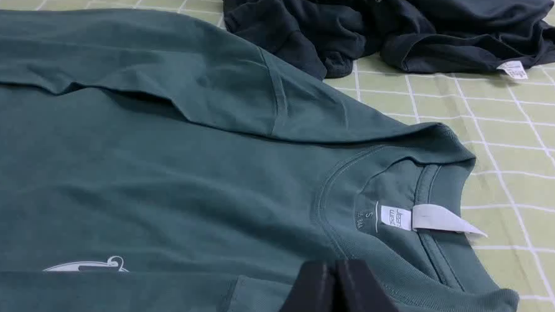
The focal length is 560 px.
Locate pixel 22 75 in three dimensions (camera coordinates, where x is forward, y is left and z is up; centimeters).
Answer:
(47.5, 20.6, 6.5)

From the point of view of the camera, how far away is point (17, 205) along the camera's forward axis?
1.167 feet

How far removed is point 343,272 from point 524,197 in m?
0.319

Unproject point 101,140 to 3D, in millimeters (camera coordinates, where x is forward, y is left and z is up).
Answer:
(416, 126, 11)

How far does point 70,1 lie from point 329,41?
11.73 inches

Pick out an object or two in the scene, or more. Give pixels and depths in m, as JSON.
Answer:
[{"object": "collar", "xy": [436, 183], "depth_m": 0.389}, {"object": "white neck label", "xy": [405, 218], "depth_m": 0.356}]

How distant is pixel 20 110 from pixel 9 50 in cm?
8.8

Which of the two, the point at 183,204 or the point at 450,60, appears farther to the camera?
the point at 450,60

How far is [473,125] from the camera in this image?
461 millimetres

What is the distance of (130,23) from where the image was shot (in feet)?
1.615

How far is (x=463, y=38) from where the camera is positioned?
542 millimetres

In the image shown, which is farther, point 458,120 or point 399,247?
point 458,120

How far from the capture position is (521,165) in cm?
41.5

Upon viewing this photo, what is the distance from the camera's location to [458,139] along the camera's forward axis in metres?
0.445

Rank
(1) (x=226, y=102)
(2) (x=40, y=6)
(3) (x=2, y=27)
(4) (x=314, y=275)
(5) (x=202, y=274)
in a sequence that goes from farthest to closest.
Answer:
(2) (x=40, y=6), (3) (x=2, y=27), (1) (x=226, y=102), (5) (x=202, y=274), (4) (x=314, y=275)

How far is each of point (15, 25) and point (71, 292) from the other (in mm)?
326

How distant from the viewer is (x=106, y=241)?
13.09 inches

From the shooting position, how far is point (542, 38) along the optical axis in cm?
55.1
